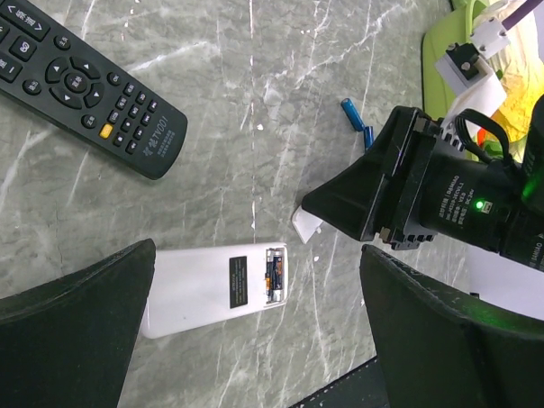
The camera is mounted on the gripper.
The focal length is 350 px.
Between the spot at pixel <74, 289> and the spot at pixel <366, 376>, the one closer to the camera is the spot at pixel <74, 289>.
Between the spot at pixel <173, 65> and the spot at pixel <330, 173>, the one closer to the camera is the spot at pixel <173, 65>.
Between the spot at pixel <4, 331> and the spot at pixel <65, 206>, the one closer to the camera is the spot at pixel <4, 331>.
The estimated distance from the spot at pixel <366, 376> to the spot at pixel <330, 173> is 24.7 centimeters.
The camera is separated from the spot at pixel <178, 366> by 24.4 centimeters.
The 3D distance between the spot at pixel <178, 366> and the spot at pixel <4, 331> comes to 20.0 centimeters.
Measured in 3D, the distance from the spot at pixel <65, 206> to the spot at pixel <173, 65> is 12.1 centimeters.
